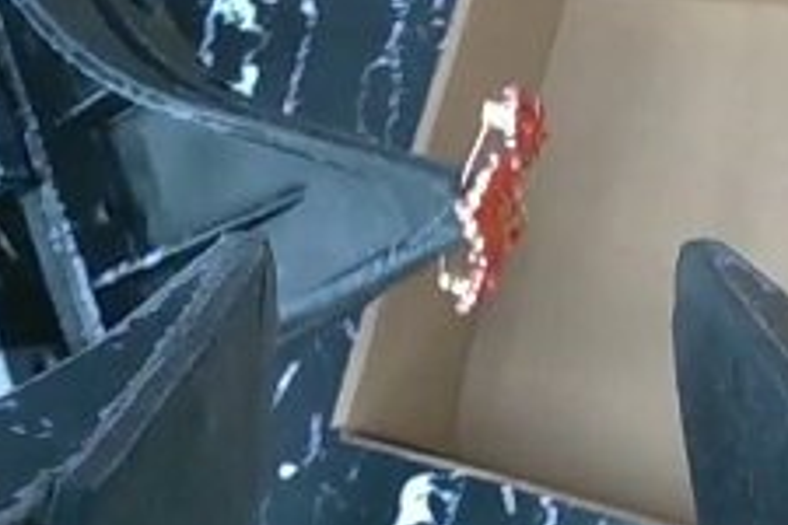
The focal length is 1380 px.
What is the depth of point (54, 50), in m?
0.302
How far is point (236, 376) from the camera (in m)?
0.127
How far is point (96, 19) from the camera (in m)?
0.310
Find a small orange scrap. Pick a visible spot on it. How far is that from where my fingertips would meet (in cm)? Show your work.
Where the fingertips would meet: at (470, 271), depth ~ 14.9 cm
Small orange scrap: at (516, 127), depth ~ 27.6 cm
Forward = object depth - fingertip depth = 27.6 - 14.9 = 12.7 cm
Right of the fingertips ~ 0.8 cm
Down from the fingertips ~ -1.2 cm
Straight-line distance = sqrt(forward**2 + right**2 + down**2) = sqrt(12.7**2 + 0.8**2 + (-1.2)**2) = 12.8 cm
